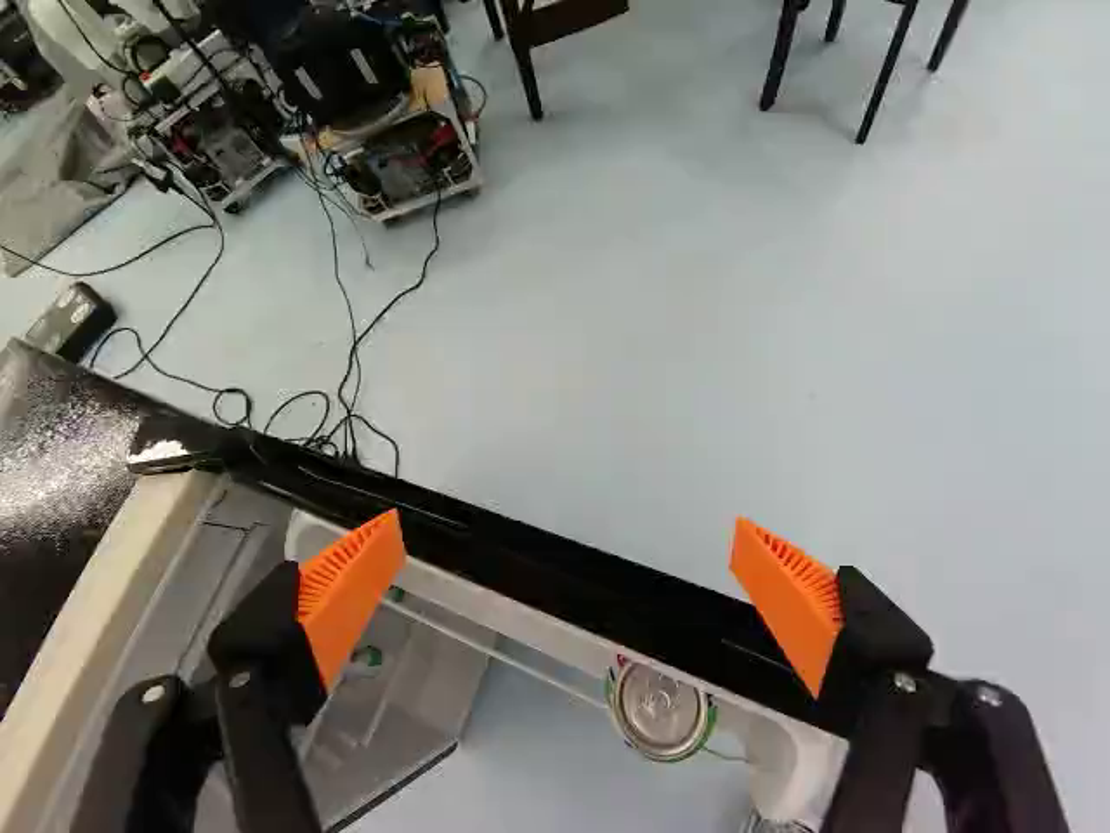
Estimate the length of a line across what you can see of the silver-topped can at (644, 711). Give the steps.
Physical span ≈ 5.8 cm
Endpoints: (607, 695), (707, 738)
Apparent span = √((707 − 607)² + (738 − 695)²) = 109 px
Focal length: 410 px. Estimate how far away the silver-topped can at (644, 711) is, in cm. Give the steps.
Depth = focal length × physical span ÷ apparent span = 410 × 5.8 ÷ 109 = 21.8 cm
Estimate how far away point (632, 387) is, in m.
1.121
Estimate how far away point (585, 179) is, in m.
1.446
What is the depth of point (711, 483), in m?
0.986
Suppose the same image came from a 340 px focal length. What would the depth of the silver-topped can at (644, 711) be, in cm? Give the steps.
Depth = focal length × physical span ÷ apparent span = 340 × 5.8 ÷ 109 = 18.1 cm
